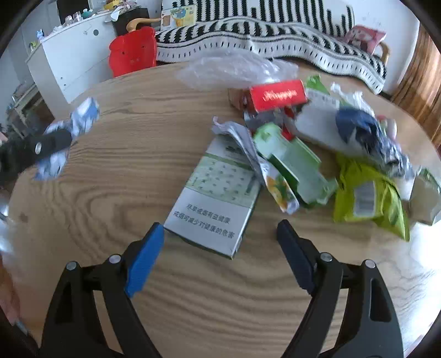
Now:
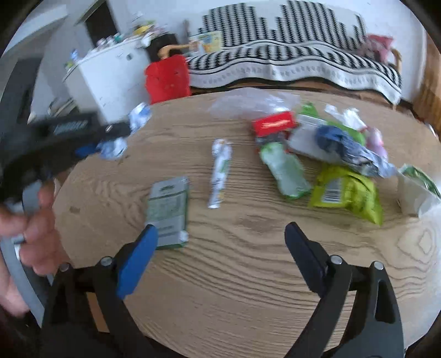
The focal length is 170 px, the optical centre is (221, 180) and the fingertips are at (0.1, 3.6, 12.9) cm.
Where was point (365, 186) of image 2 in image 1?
[397, 194]
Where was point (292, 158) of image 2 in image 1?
[301, 147]
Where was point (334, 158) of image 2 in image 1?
[356, 152]
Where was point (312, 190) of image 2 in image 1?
[335, 196]
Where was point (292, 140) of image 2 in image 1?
[298, 120]
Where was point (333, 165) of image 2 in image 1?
[355, 161]
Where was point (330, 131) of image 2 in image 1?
[359, 116]
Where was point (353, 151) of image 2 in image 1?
[383, 147]
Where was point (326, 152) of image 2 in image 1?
[345, 143]
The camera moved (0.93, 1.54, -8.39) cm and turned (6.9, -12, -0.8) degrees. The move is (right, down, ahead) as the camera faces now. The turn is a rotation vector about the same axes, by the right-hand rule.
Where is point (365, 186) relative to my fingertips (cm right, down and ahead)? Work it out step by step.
Same point in image 1: (397, 194)
Lens distortion: too large to triangulate
Depth by eye ≈ 13.8 cm
Right of the camera ≈ 16.2 cm
Down from the camera ≈ 0.7 cm
Offset = (right, down, depth) - fingertips = (16.2, 0.7, 13.8) - (0.1, 3.6, 12.9) = (16.1, -2.9, 0.9) cm
Between the fingers? no
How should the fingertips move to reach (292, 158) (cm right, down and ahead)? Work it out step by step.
Same point in image 1: (301, 147)
Lens distortion: small
Corrected for the turn = (301, 147) rotated by (-6.9, 12, 0.8) degrees = (349, 166)
Shift in x = 349 - 292 = 57 px
Pixels from centre = 349 - 221 = 128 px
Depth = (focal length · move right - pixels from centre · move ahead) / shift = (170 · 0.93 - 128 · (-8.39)) / 57 = (158.1 - (-1073.92)) / 57 = 1232.02 / 57 = 21.6 cm
Right of the camera ≈ 9.7 cm
Down from the camera ≈ -3.0 cm
Offset = (right, down, depth) - fingertips = (9.7, -3.0, 21.6) - (0.1, 3.6, 12.9) = (9.6, -6.6, 8.7) cm
Between the fingers? no
